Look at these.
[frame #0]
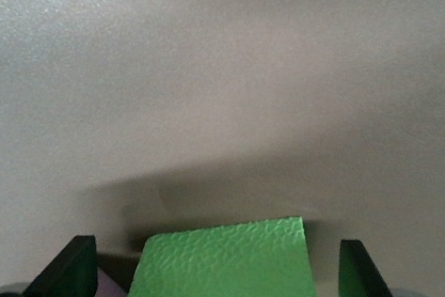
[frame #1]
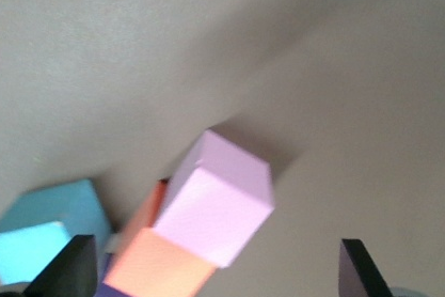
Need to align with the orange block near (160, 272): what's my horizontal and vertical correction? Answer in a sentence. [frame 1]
I'd say 0.050 m to the left and 0.068 m down.
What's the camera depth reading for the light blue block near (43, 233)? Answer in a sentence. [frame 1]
The camera is 0.287 m from the light blue block near (43, 233).
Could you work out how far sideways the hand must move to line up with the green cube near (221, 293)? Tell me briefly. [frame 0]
Probably 0.003 m to the right.
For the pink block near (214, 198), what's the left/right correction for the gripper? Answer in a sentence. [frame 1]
My estimate is 0.010 m to the left.
